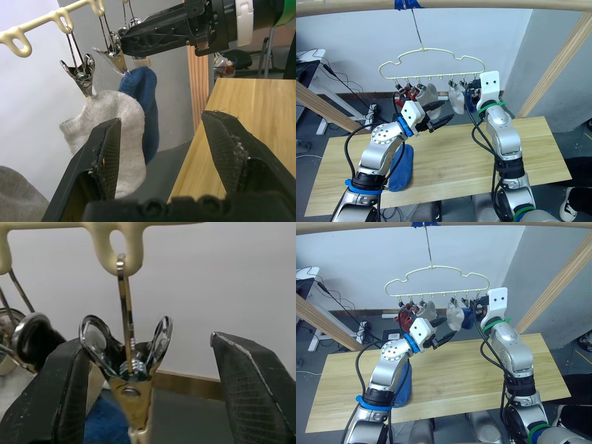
Estimate the distance between the camera and the surface at column 71, row 392. Measure in centimeters.
Around 7.2 cm
Report the depth difference of the surface at column 6, row 225 with respect to the surface at column 244, row 437. Measure in centimeters.
Around 3.3 cm
The surface at column 7, row 426 — depth in centimeters?
Around 6.5 cm
how far is the surface at column 6, row 225 from the surface at column 244, row 437 in real life
Measure in centimeters.
Around 11.4 cm
How much is the distance from the surface at column 71, row 392 to the surface at column 82, row 418 in centimeters?
Around 1.4 cm
